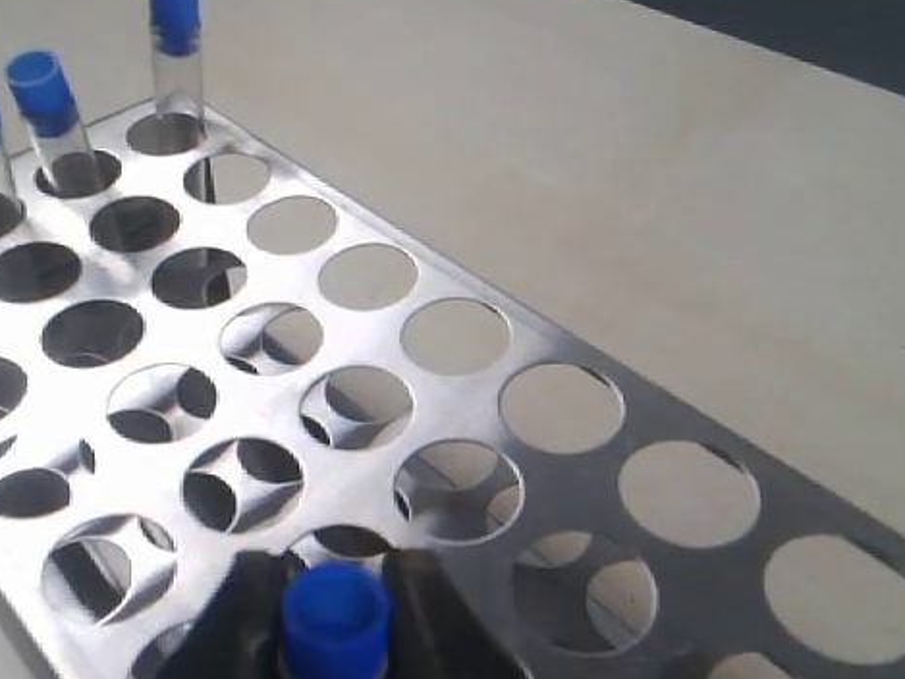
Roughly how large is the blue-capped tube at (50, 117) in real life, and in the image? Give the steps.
Actual size ~ 3.7 cm
Edge pixels: (26, 52), (80, 196)
Size in the image = sqrt((80 - 26)**2 + (196 - 52)**2) = 154 px
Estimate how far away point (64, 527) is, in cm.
15.8
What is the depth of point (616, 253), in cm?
33.2
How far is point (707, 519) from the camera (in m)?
0.25
